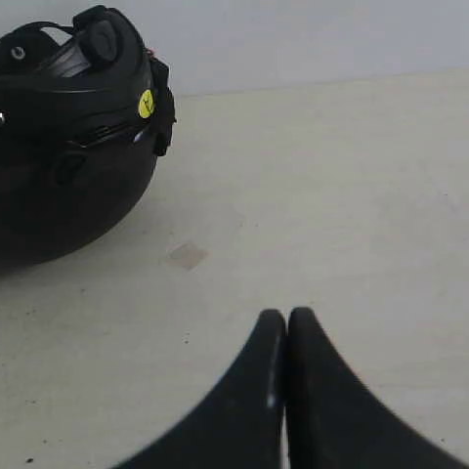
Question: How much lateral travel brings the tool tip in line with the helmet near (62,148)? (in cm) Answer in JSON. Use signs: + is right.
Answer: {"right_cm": -13.7}

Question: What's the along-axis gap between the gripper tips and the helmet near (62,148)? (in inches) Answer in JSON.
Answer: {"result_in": 7.6}

